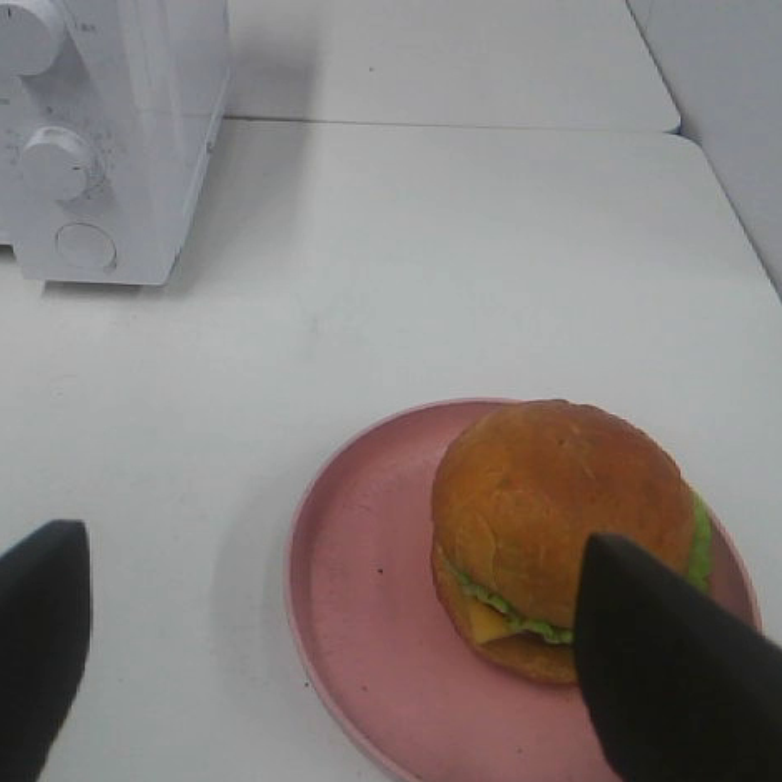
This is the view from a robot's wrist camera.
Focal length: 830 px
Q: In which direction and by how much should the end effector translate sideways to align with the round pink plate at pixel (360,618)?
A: right by 1.2 cm
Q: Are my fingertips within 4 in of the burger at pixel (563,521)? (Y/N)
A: N
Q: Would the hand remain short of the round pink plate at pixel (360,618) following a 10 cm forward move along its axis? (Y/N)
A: Y
